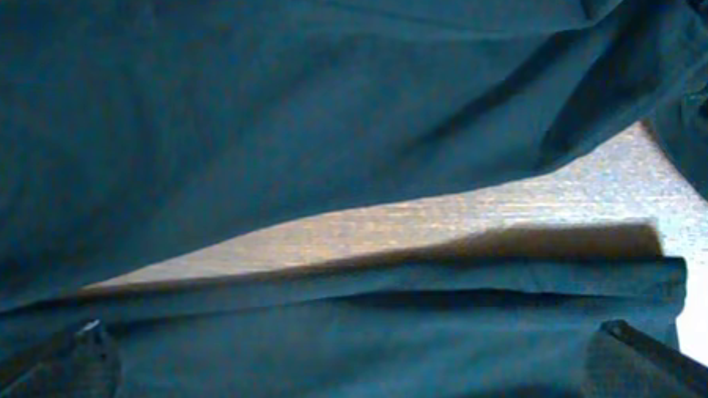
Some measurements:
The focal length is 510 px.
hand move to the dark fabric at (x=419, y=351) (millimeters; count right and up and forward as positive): (+35, -129, +128)
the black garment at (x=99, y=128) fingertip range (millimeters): 236
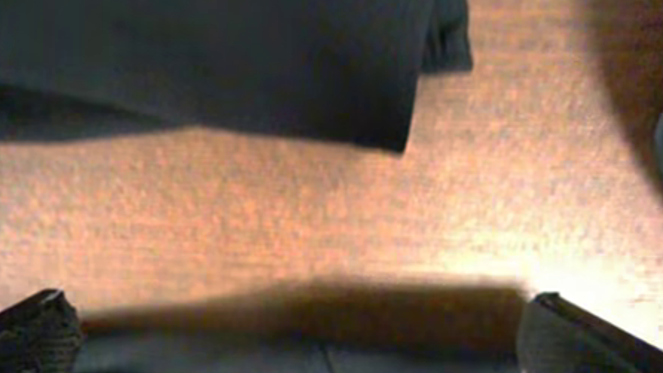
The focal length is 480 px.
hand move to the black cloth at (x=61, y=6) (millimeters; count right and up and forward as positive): (-73, +48, +79)
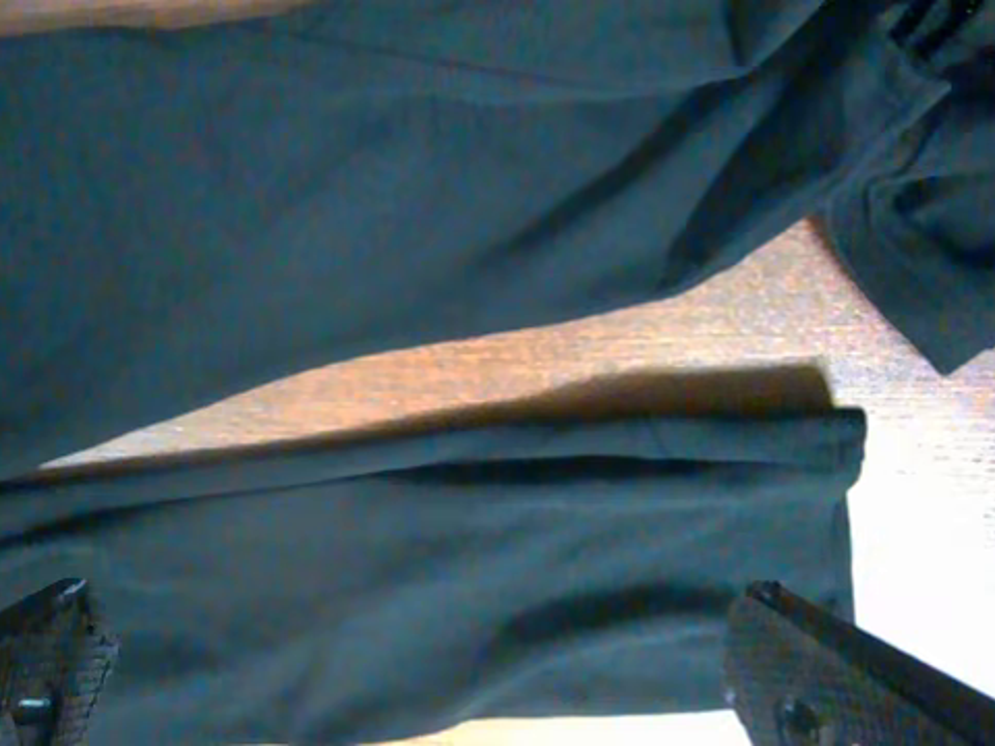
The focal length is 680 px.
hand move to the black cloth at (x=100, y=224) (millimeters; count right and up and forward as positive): (-123, +15, +186)
